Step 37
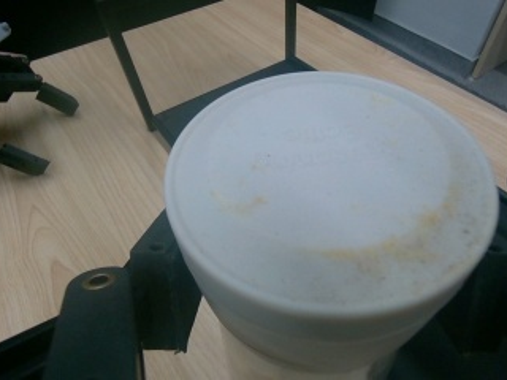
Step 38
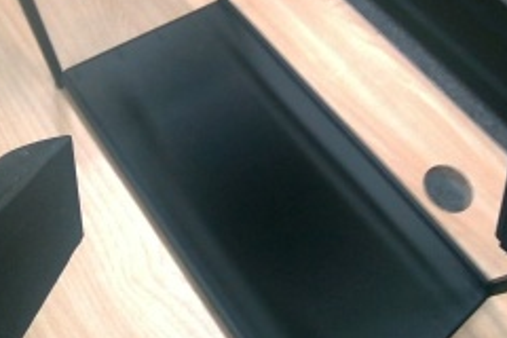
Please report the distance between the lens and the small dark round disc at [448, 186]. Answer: ~43.6 centimeters.
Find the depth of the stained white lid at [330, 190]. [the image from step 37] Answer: ~6.4 centimeters.
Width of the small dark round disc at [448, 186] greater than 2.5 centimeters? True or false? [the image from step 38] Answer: True.
